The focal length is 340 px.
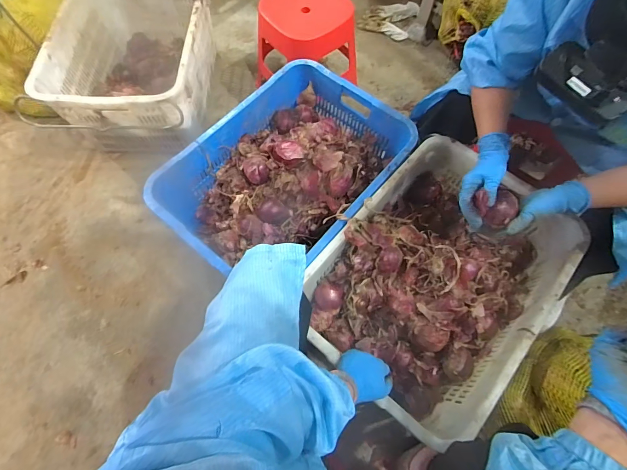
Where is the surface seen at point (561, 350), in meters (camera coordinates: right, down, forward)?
(0.557, 0.260, 0.756)

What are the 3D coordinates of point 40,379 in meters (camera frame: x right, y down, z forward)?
(-0.743, 0.393, 0.921)

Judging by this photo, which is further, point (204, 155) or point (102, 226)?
point (102, 226)

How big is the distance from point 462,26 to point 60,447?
1739mm

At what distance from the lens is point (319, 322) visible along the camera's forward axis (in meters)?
0.816

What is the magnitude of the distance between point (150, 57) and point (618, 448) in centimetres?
165.3

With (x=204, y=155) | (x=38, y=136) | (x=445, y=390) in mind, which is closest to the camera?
(x=445, y=390)

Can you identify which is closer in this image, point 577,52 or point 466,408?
point 577,52

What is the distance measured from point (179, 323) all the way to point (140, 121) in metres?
0.608

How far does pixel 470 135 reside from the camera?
2.661 feet

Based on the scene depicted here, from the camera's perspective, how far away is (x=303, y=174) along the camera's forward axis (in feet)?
2.917

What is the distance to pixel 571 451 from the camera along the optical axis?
37.8cm

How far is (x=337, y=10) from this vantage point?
1.046 metres

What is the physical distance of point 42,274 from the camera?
3.352ft

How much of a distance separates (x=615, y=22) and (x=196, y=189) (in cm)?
87.7

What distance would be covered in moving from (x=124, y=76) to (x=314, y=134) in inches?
30.27

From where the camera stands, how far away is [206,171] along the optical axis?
0.928m

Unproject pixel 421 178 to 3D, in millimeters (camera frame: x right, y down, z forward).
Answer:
(315, -165, 984)

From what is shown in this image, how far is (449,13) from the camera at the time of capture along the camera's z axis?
4.007 ft

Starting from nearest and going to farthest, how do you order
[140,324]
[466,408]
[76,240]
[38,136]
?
[466,408] → [140,324] → [76,240] → [38,136]

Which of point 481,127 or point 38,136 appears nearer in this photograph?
point 481,127

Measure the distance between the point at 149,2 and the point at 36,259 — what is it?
3.228 feet

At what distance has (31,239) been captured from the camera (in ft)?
3.510
